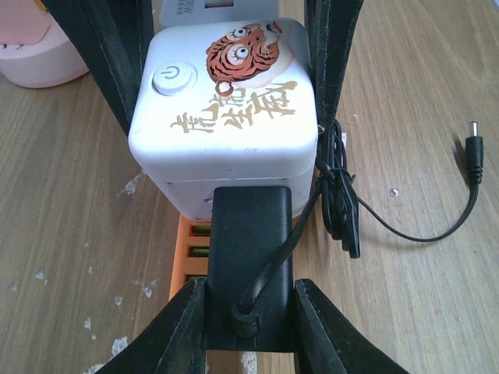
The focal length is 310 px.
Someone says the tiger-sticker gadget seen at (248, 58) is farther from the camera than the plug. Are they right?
no

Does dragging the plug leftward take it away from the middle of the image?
no

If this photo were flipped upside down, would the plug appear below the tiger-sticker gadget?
no

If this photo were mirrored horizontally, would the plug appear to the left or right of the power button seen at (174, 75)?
left

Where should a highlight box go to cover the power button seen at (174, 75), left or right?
left

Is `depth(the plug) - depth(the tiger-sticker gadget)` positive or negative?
positive

